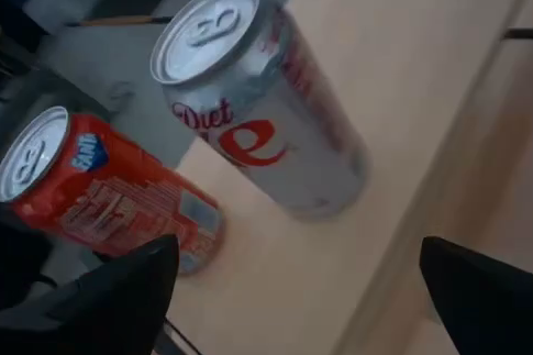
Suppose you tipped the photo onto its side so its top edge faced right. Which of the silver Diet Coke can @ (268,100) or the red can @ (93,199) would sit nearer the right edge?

the silver Diet Coke can

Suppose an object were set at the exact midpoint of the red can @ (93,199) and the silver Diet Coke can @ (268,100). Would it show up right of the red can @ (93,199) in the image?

yes

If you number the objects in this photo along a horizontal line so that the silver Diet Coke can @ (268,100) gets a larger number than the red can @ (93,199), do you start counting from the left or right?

left

